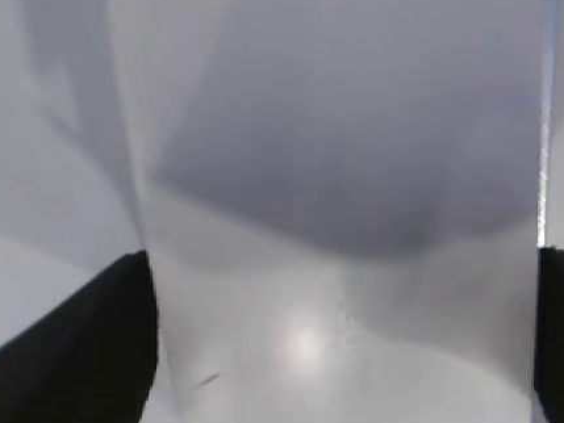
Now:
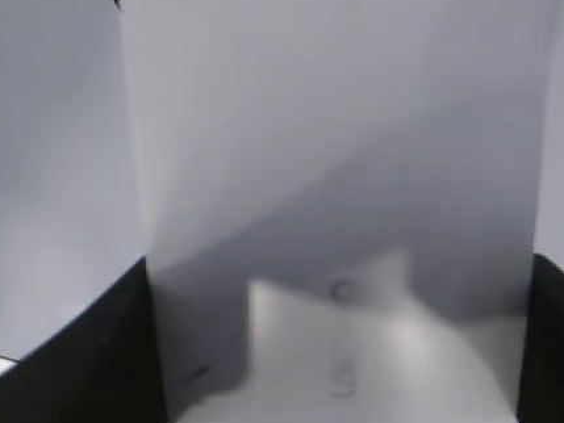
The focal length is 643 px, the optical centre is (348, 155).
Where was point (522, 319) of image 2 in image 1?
on the gripper
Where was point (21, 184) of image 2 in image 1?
out of view
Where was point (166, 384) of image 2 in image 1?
on the gripper
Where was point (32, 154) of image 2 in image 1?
out of view
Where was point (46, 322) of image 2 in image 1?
out of view
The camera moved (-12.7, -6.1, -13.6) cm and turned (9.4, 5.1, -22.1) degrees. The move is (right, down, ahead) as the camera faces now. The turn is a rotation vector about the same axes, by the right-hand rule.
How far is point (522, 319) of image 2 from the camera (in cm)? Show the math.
In image 1: it moves with the camera, so can't triangulate
Depth by eye ≈ 10.4 cm
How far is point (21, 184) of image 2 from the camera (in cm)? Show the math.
In image 1: out of view, so can't triangulate
Depth by eye ≈ 24.1 cm
